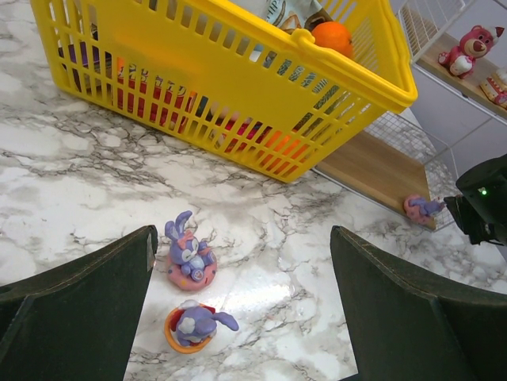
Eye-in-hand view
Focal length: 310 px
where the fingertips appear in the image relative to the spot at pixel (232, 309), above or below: Above.
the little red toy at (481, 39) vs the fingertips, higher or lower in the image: Higher.
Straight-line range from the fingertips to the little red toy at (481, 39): 430 millimeters.
